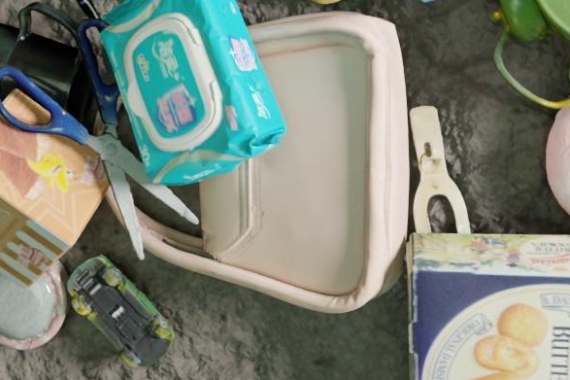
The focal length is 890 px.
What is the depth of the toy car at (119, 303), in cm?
67.0
